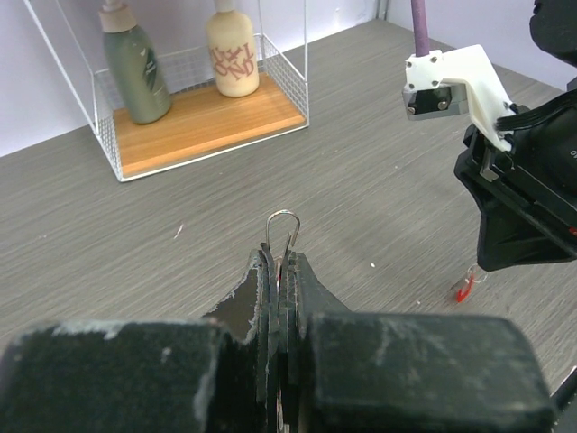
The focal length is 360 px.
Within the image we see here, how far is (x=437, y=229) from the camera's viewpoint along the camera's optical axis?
0.42 meters

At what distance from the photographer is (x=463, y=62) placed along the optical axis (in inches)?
8.16

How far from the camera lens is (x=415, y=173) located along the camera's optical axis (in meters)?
0.49

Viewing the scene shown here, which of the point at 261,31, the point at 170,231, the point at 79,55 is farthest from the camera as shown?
the point at 261,31

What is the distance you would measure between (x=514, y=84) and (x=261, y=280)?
2.333 ft

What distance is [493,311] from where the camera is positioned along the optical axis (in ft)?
1.15

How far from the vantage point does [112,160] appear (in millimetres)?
479

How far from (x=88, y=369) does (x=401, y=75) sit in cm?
73.0

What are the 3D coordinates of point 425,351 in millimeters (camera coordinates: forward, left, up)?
(33, -13, -12)

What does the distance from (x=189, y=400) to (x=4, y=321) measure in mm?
464

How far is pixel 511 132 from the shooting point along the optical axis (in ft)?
0.70

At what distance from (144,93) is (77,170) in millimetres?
154

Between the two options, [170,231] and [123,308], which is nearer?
[123,308]

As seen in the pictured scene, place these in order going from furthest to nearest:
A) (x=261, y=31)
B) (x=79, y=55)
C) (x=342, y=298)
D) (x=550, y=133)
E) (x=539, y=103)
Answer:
(x=261, y=31) → (x=539, y=103) → (x=79, y=55) → (x=342, y=298) → (x=550, y=133)

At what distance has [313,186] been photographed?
0.48 metres

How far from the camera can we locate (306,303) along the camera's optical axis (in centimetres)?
8.6

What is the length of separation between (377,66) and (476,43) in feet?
0.71

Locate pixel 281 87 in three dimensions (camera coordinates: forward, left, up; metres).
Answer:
(0.630, 0.014, 0.234)

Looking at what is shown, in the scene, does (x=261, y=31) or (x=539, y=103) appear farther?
(x=261, y=31)

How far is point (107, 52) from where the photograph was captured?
1.627 ft

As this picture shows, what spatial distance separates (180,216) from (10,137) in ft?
1.18

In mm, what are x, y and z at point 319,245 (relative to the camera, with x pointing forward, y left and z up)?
(415, -35, -32)

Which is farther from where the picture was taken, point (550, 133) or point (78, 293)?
point (78, 293)
